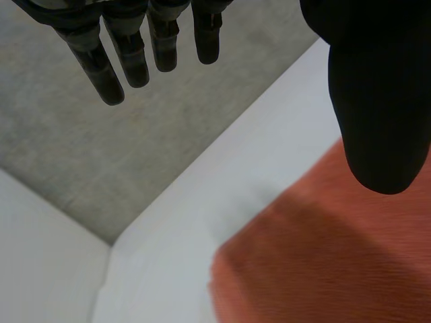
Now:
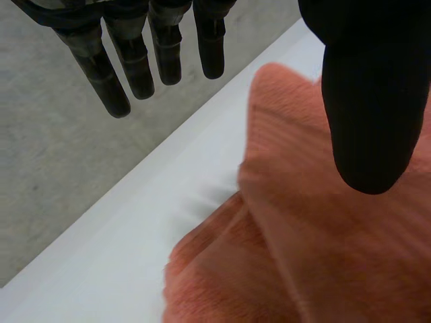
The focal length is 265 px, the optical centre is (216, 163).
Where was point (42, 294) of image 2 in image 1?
[224, 177]
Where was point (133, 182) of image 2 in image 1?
[275, 97]
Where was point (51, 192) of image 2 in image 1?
[201, 110]
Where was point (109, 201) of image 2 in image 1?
[253, 115]
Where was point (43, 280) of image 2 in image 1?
[216, 171]
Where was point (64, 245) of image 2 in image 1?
[222, 150]
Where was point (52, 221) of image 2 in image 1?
[202, 134]
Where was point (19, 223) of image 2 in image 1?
[179, 134]
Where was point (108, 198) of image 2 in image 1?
[251, 114]
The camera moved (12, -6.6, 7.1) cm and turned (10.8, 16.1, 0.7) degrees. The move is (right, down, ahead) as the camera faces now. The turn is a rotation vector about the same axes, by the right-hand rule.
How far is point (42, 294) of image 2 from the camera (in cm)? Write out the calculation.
Match in image 1: (224, 177)
Lens distortion: small
Corrected for the turn = (224, 177) rotated by (-10.8, -16.1, -0.7) degrees = (147, 230)
Shift in x = 147 − 42 = 105 px
Pixels from centre = 147 − 216 = -69 px
Depth = (focal length × move right − pixels from centre × move ahead) / shift = (265 × 12 − (-69) × 7.1) / 105 = (3180 − (-489.9)) / 105 = 3669.9 / 105 = 35.0 cm
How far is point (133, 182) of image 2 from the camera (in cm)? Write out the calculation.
Match in image 1: (275, 97)
Lens distortion: small
Corrected for the turn = (275, 97) rotated by (-10.8, -16.1, -0.7) degrees = (198, 149)
Shift in x = 198 − 133 = 65 px
Pixels from centre = 198 − 216 = -18 px
Depth = (focal length × move right − pixels from centre × move ahead) / shift = (265 × 12 − (-18) × 7.1) / 65 = (3180 − (-127.8)) / 65 = 3307.8 / 65 = 50.9 cm
